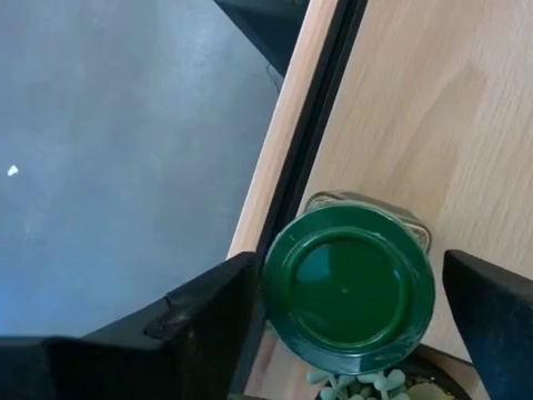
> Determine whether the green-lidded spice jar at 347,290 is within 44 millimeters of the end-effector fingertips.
Yes.
